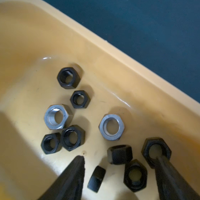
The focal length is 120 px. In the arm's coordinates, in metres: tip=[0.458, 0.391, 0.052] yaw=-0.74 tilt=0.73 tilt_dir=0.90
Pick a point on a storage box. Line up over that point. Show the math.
Storage box: pixel (120, 99)
Spot straight below the gripper: (119, 159)
Gap right in the image ≈ 0.001 m
Gap up in the image ≈ 0.054 m
Image right, in the arm's axes = (cos(yaw), sin(yaw)) = (cos(-0.74), sin(-0.74)) = (0.738, -0.674)
Image up, in the arm's axes = (-sin(yaw), cos(yaw)) = (0.674, 0.738)
Move = gap right × image right + gap up × image up = 0.001 × (0.738, -0.674) + 0.054 × (0.674, 0.738) = (0.037, 0.039) m
Goal = tip + move = (0.458, 0.391) + (0.037, 0.039) = (0.495, 0.430) m
Distance to move = √(0.037² + 0.039²) = 0.054 m
Lined up before the move (within 0.02 m)? 0.054 ≥ 0.02, so no
